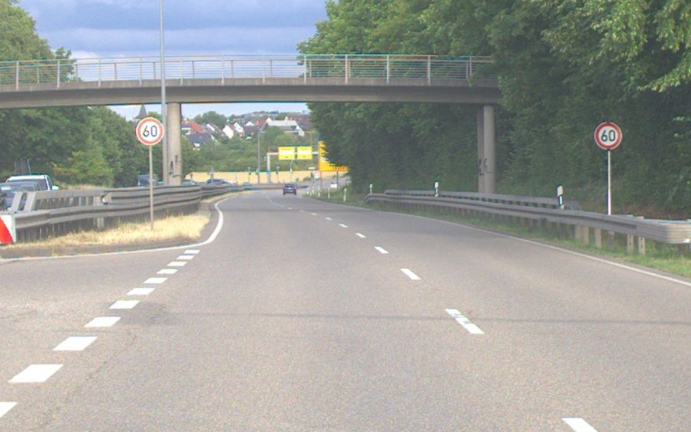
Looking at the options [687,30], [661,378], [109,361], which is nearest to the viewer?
[661,378]

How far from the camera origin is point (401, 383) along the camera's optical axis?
57.5 feet

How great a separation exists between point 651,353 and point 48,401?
250 inches

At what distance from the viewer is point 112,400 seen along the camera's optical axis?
16.1 metres

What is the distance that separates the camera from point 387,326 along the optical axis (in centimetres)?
2372

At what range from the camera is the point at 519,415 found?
15271 mm

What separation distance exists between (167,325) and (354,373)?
5.83 metres

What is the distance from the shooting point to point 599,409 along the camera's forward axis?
15.9 meters

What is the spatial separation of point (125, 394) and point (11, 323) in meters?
7.53

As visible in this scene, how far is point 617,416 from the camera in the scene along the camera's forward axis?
15.4m

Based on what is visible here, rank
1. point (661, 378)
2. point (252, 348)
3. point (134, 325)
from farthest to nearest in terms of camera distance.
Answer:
1. point (134, 325)
2. point (252, 348)
3. point (661, 378)

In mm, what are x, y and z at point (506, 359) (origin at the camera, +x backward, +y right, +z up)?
(-19926, 1310, -1158)

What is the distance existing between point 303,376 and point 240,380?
0.56 metres

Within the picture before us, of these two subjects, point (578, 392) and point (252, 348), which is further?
point (252, 348)

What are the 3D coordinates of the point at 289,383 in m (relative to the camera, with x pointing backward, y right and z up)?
(-17.37, -0.40, -1.18)

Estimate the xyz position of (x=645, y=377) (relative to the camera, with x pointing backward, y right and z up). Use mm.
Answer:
(-18216, 2227, -1193)

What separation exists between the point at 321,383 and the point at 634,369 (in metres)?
2.80

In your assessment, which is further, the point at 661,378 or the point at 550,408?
the point at 661,378

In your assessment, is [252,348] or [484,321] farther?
[484,321]

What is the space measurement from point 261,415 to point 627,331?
8.84 metres

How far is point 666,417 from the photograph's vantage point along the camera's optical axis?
15.4 meters

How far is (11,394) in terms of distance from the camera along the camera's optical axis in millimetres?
16605

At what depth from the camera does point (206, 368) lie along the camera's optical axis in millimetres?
18673
